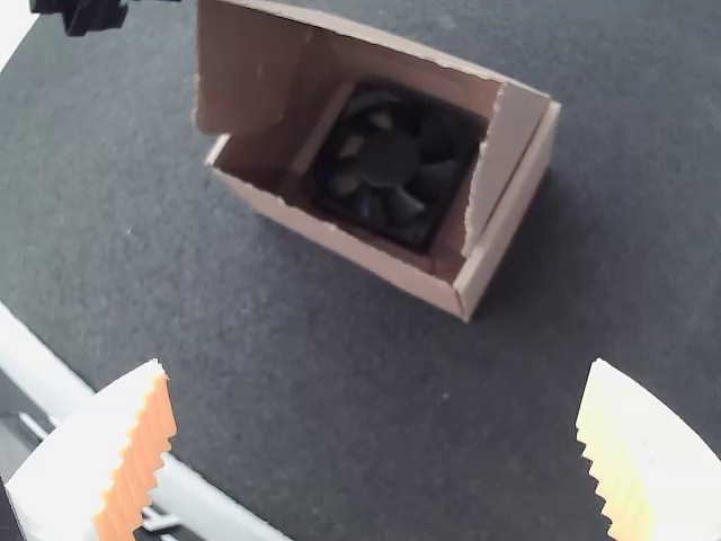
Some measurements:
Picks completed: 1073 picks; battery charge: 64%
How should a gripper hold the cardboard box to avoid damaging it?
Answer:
Gently, so the sides aren't crushed.
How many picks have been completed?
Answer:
1073 picks have been completed.
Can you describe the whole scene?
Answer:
An open cardboard box with a black fan inside sits on a dark grey surface. Two pale, ridged gripper fingers reach in from the lower corners, and a white bar crosses the lower left.
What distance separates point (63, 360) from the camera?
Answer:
0.453m.
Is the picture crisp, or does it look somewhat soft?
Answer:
It looks somewhat soft and grainy, without much fine detail.
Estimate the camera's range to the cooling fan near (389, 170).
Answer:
0.400m.
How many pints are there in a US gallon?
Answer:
Eight pints
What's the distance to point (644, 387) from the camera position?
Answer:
0.365m.
